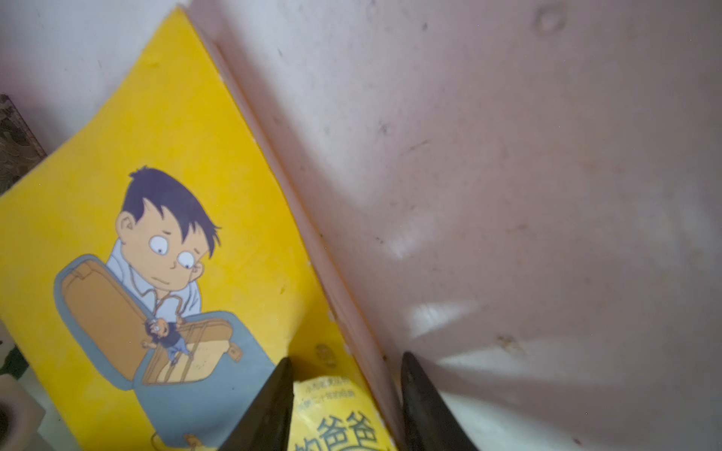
[request] At what distance from the camera does the point at (279, 73) appear in cm? Digits only.
[reply] 7.8
[request] Depth comparison between the point at (137, 290) and the point at (58, 296): which is farther?
[reply] point at (58, 296)
[request] For this photo, is the point at (98, 71) or the point at (319, 311) closer to the camera?
[reply] point at (319, 311)
[request] camera to the point at (465, 385) distance pls
(in cm) Digits only.
[reply] 8.5
[request] What is the depth value of the point at (323, 169) in cm? Digits only.
[reply] 8.3
[request] Taking depth into account, what's the distance between the point at (58, 296) and the point at (98, 71) in cm? Digits only.
[reply] 11.2
